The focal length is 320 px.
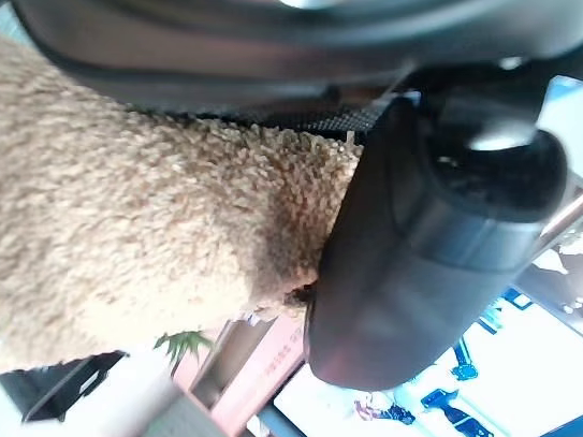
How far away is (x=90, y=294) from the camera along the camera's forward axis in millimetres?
73

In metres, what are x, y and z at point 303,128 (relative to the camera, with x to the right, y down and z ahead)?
(0.003, -0.021, 0.076)

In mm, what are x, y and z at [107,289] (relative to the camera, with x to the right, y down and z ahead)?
(-42, 16, 74)

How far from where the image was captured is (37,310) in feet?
0.239

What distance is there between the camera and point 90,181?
0.073 metres

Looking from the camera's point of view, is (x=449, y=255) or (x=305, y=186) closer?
(x=449, y=255)

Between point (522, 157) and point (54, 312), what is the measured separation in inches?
3.93

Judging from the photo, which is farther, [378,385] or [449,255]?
[378,385]

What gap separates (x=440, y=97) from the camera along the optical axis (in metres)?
0.056

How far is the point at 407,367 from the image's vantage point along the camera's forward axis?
77 mm

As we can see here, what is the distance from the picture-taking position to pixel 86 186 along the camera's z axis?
0.239 ft

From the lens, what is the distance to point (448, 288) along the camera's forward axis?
0.059 m

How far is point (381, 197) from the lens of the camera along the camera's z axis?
0.062 meters

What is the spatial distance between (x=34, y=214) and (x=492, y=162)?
0.298 feet

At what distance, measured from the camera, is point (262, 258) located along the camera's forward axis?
0.080m

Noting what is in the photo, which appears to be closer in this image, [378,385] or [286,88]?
[286,88]

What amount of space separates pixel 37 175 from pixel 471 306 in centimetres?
9.5

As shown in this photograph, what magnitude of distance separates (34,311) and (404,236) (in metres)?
0.080

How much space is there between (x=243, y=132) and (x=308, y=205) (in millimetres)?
24

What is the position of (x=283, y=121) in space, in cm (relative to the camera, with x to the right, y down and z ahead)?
(-0.1, -2.2, 7.3)
